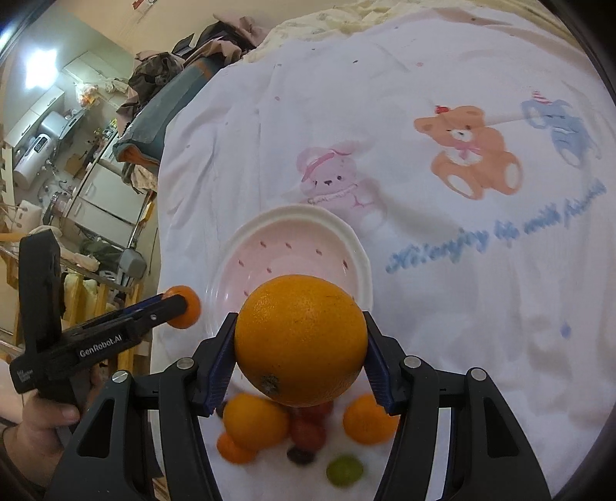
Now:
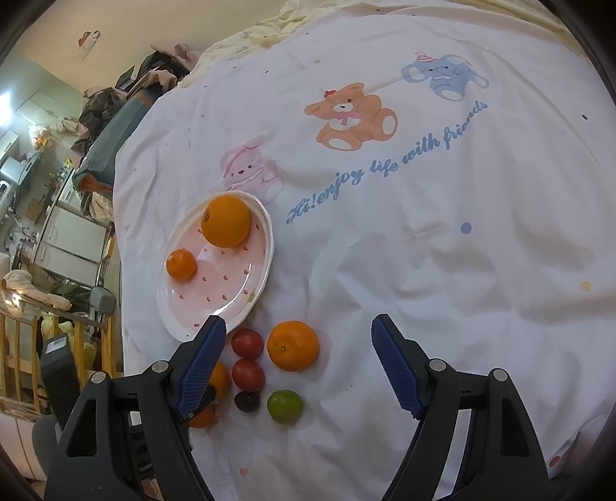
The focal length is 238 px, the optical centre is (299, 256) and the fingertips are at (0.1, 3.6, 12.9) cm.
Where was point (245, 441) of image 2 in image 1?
[288, 485]
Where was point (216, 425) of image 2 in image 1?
[257, 464]
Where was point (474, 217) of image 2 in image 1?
[576, 322]
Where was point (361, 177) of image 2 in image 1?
[487, 242]
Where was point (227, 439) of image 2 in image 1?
[266, 479]
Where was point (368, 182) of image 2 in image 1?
[493, 251]
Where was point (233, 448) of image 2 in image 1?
[272, 489]
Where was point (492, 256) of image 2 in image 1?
[575, 363]
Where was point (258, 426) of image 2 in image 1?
[306, 476]
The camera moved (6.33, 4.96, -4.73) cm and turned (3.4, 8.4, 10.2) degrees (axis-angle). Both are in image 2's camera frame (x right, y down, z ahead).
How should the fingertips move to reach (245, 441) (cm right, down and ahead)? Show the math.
In image 1: (288, 485)
Lens distortion: too large to triangulate
Depth ≈ 18.2 cm
Right of the camera ≈ -5.4 cm
Down from the camera ≈ 18.7 cm
From the fingertips = (right, down, depth) − fingertips = (-5.4, 18.7, 18.2) − (0.1, 3.6, 12.9) = (-5.5, 15.1, 5.3) cm
Would closing now pinch that exact spot? no
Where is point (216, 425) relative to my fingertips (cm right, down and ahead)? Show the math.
In image 1: (257, 464)
Lens distortion: too large to triangulate
Depth ≈ 20.3 cm
Right of the camera ≈ -9.1 cm
Down from the camera ≈ 18.7 cm
From the fingertips = (right, down, depth) − fingertips = (-9.1, 18.7, 20.3) − (0.1, 3.6, 12.9) = (-9.2, 15.1, 7.4) cm
Would closing now pinch that exact spot? no
